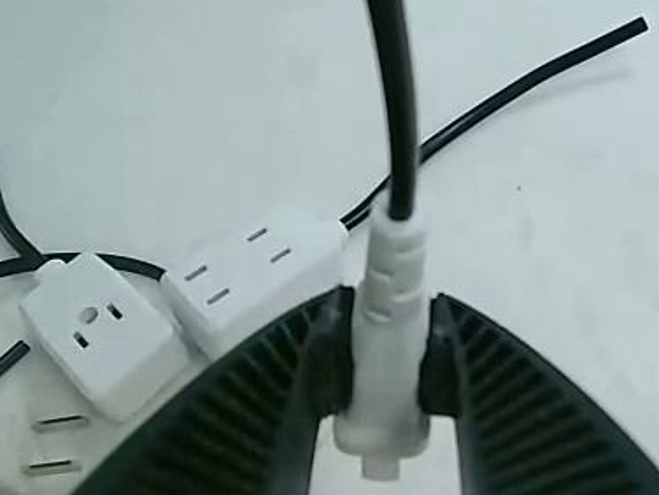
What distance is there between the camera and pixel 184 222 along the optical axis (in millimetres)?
293

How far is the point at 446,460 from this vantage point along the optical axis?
222 millimetres

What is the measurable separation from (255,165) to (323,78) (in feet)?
0.160

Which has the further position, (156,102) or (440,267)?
(156,102)

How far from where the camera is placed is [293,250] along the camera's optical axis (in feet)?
0.823

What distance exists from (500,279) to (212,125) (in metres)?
0.136

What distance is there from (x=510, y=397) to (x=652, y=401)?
13.1 cm

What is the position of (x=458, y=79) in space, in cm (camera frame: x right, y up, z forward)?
(5.0, 6.5, 30.0)

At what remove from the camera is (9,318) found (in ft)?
0.944

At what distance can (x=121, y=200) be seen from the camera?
30.6 cm

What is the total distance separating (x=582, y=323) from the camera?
0.769ft

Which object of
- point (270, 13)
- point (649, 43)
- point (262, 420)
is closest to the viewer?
point (262, 420)

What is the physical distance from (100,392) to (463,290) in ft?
0.367

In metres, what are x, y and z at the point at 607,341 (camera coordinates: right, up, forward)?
(0.082, -0.028, 0.230)

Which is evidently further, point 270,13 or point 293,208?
point 270,13

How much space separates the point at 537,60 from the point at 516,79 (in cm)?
1.3

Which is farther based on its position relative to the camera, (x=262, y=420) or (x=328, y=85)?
(x=328, y=85)

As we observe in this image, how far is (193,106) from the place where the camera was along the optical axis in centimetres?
32.8

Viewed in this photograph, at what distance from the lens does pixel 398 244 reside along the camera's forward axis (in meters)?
0.117

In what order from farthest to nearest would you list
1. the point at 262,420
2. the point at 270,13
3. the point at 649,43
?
1. the point at 270,13
2. the point at 649,43
3. the point at 262,420

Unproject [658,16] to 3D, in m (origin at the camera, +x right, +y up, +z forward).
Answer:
(0.129, 0.091, 0.295)

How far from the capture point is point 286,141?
305mm

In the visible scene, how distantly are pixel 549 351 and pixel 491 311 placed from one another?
0.88 inches
